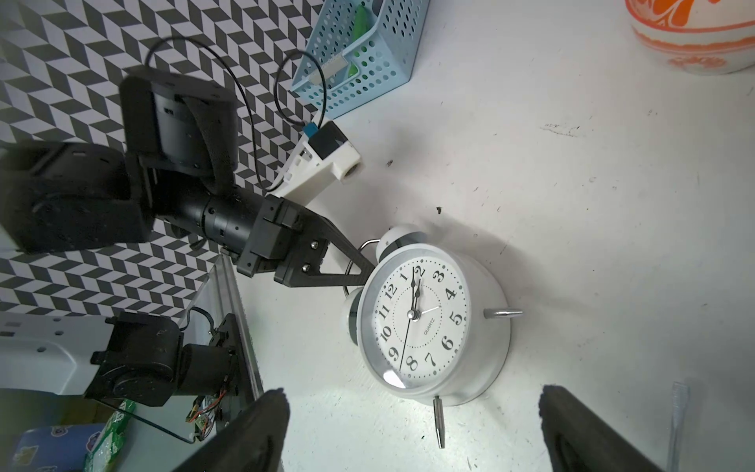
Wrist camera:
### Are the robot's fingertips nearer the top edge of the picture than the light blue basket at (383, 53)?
No.

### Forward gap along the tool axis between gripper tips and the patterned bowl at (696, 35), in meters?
0.116 meters.

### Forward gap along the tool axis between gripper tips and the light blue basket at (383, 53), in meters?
0.344 meters.

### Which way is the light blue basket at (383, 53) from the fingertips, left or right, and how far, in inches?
Left: 0.9 inches.

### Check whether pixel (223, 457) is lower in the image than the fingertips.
Yes.

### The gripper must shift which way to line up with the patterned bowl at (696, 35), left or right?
Right.

